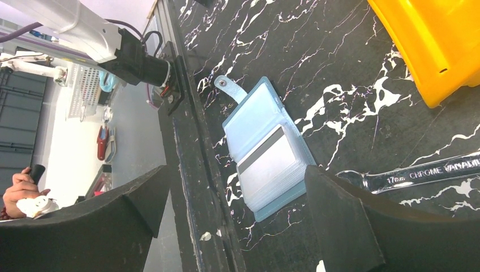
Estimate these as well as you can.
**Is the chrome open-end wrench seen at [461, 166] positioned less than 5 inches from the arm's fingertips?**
no

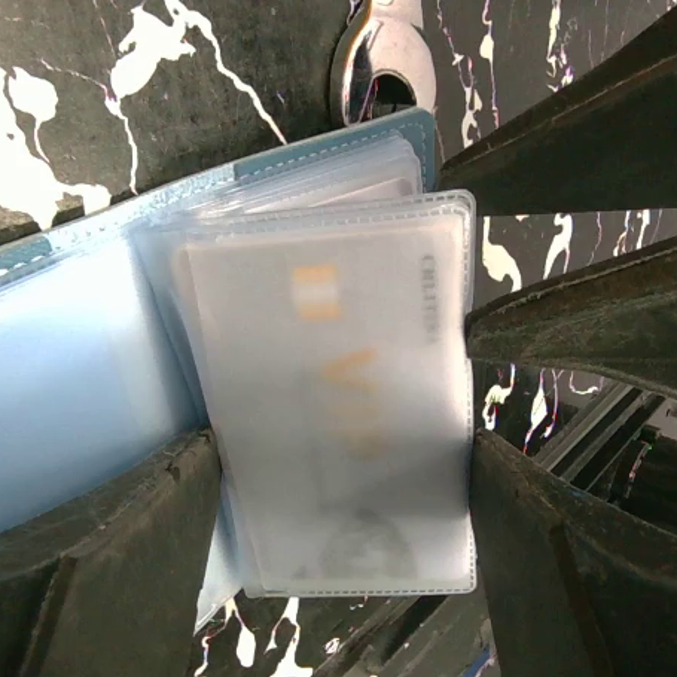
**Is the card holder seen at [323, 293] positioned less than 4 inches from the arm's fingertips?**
yes

